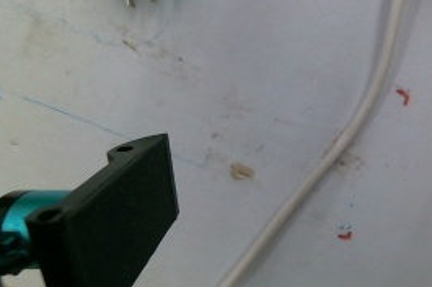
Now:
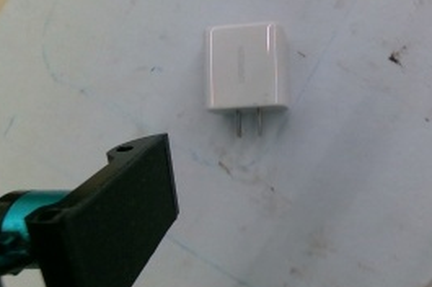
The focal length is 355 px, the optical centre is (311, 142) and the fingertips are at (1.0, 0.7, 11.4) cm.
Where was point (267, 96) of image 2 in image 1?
out of view
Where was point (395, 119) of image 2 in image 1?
out of view
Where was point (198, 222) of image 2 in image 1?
[115, 104]
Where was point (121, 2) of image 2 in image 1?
out of view
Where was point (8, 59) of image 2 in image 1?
out of view
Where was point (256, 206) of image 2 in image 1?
[168, 79]
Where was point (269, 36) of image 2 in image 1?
out of view
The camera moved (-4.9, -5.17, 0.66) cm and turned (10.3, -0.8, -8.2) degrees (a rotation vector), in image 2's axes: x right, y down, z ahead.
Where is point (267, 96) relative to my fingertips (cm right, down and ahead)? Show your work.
Match in image 1: out of view, so can't triangulate
Depth by eye ≈ 19.7 cm
Right of the camera = (x − centre x) × depth / focal length = (267 − 311) × 19.7 / 355 = -2.4 cm
Down from the camera = (y − centre y) × depth / focal length = (96 − 142) × 19.7 / 355 = -2.6 cm
From the fingertips = (right, down, depth) − fingertips = (-2.4, -2.6, 19.7) − (1.0, 0.7, 11.4) = (-3.4, -3.3, 8.3) cm
Between the fingers? no
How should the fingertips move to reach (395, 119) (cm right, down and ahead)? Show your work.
Match in image 1: out of view, so can't triangulate
Depth by eye ≈ 22.0 cm
Right of the camera = (x − centre x) × depth / focal length = (395 − 311) × 22.0 / 355 = 5.2 cm
Down from the camera = (y − centre y) × depth / focal length = (119 − 142) × 22.0 / 355 = -1.4 cm
From the fingertips = (right, down, depth) − fingertips = (5.2, -1.4, 22.0) − (1.0, 0.7, 11.4) = (4.2, -2.1, 10.6) cm
Between the fingers? no
